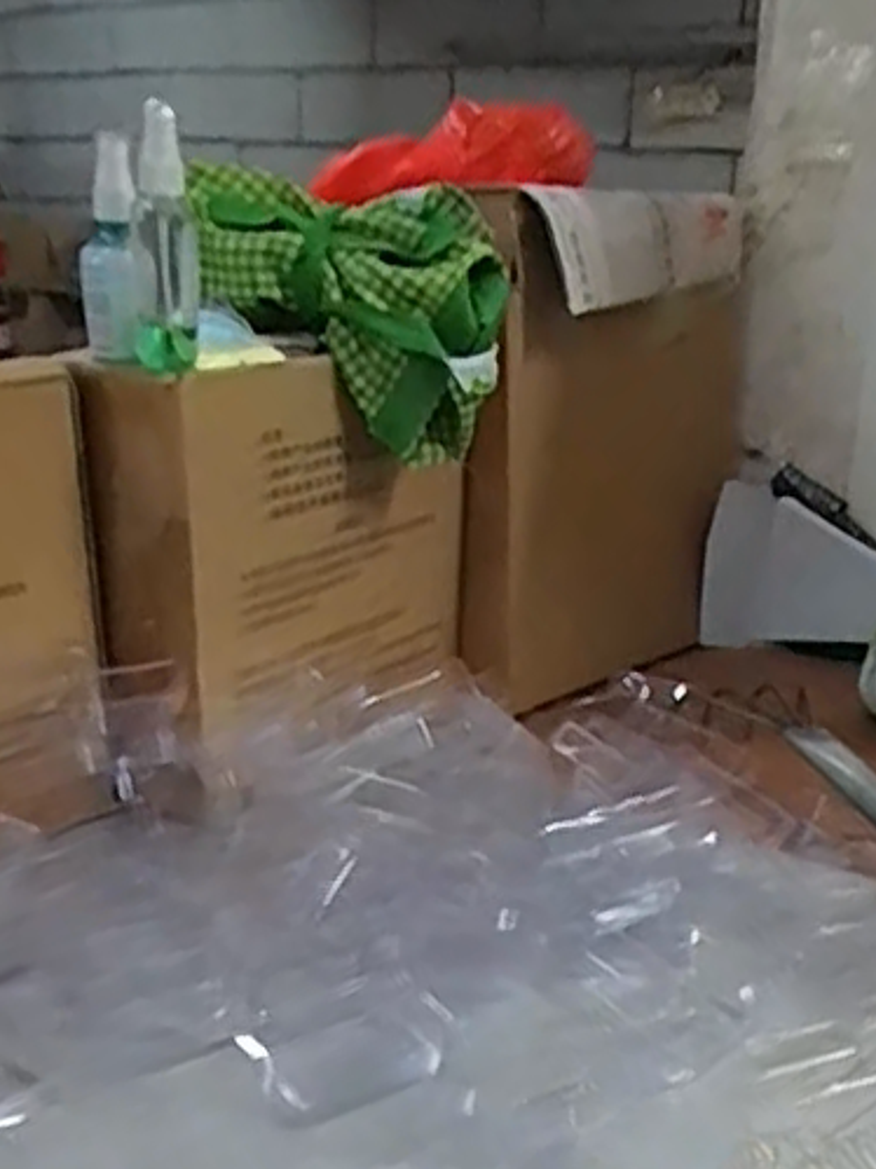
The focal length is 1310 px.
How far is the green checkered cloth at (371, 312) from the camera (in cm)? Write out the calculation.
Opposite edges: (202, 292), (508, 292)
True span ≈ 19.3 cm
Span in the image = 508 - 202 = 306 px
Distance = focal length * true span / span in the image = 1310 * 19.3 / 306 = 82.6 cm
